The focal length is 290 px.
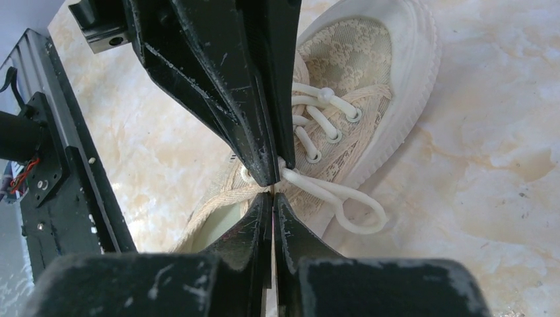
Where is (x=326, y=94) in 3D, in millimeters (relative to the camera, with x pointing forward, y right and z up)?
(162, 26, 37)

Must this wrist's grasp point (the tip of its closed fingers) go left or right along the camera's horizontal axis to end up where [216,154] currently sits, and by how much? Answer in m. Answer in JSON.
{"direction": "left", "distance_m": 0.054}

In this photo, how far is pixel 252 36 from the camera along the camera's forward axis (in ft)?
0.349

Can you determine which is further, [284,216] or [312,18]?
[312,18]

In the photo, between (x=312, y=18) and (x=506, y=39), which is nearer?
(x=506, y=39)

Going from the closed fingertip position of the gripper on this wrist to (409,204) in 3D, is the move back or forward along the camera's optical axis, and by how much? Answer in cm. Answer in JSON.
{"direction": "forward", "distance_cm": 3.2}

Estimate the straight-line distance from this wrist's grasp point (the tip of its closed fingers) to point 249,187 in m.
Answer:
0.015

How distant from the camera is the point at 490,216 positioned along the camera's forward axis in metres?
0.160

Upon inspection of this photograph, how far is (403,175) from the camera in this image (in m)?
0.187

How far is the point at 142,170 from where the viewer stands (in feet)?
1.009

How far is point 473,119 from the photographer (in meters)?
0.175

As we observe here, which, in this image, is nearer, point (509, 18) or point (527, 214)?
point (527, 214)

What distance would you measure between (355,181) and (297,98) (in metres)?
0.060

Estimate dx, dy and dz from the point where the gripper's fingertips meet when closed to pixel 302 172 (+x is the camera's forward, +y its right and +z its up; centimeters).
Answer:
(1.1, 1.7, 1.4)

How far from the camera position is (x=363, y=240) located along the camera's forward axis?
18.8 cm

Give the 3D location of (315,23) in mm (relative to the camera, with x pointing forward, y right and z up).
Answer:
(188, 23, 91)

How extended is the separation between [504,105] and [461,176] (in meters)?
0.049

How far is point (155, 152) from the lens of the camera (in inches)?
12.00

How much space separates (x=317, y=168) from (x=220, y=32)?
92 mm

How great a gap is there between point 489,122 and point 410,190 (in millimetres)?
61

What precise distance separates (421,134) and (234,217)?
13.1 cm

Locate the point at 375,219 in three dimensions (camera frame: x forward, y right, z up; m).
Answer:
(0.187, 0.063, -0.039)

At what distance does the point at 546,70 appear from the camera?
0.163 meters

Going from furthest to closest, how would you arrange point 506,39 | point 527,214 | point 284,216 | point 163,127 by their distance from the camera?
point 163,127 → point 506,39 → point 527,214 → point 284,216

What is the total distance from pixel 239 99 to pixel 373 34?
0.354 feet

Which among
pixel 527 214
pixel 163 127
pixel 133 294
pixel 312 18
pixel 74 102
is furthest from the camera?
pixel 74 102

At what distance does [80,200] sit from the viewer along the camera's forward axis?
34.6cm
